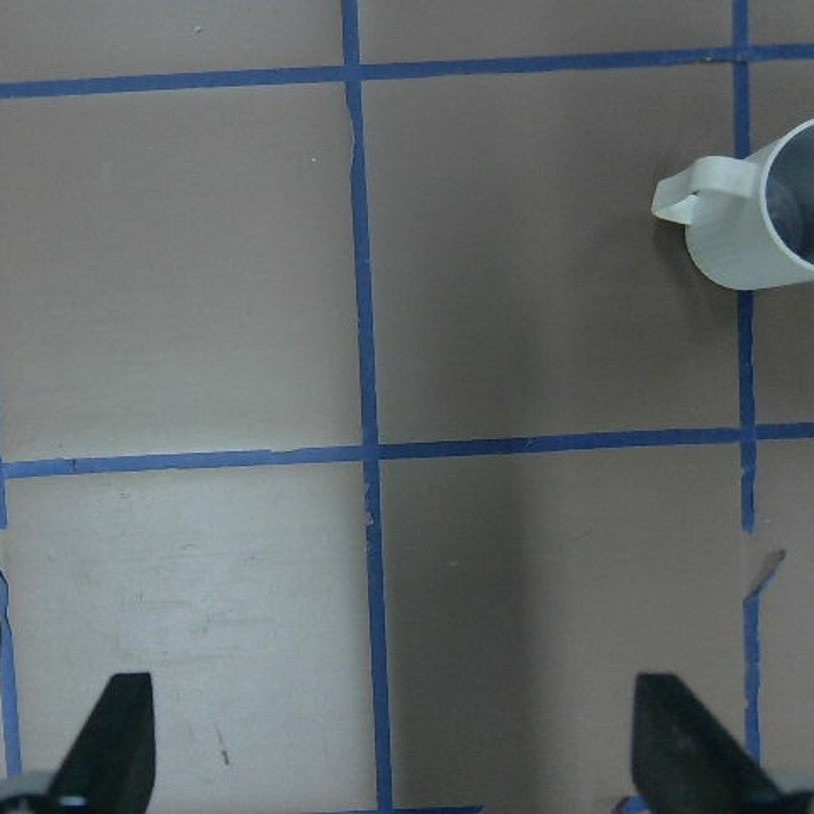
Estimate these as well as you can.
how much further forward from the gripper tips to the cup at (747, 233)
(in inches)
It's 11 inches.
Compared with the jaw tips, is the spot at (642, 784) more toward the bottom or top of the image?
The spot at (642, 784) is closer to the bottom edge than the jaw tips.
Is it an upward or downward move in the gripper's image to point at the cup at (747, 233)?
Up, as the camera sees it.
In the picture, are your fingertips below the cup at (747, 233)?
Yes.
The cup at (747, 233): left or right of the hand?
I'm going with right.
